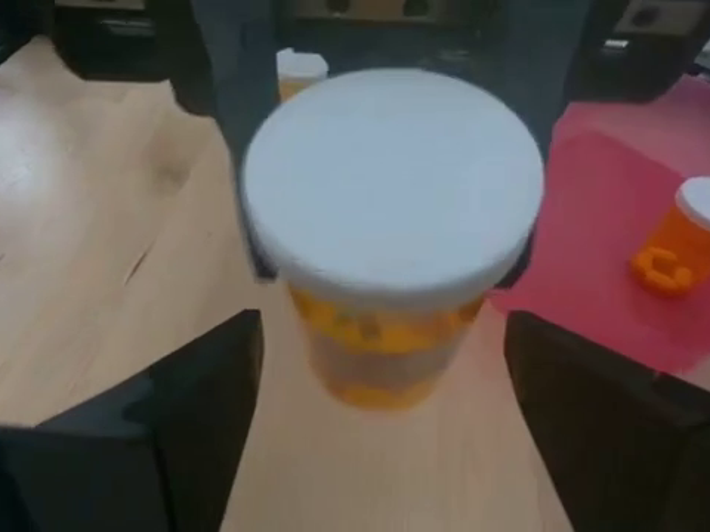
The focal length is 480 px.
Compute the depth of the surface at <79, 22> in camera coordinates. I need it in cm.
about 12 centimetres

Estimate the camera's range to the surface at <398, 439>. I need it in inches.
about 10 inches

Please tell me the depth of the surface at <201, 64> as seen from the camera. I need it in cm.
about 12 centimetres

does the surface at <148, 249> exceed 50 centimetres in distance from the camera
no

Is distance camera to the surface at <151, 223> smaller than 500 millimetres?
yes

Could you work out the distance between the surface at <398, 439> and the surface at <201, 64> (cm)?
about 20 centimetres

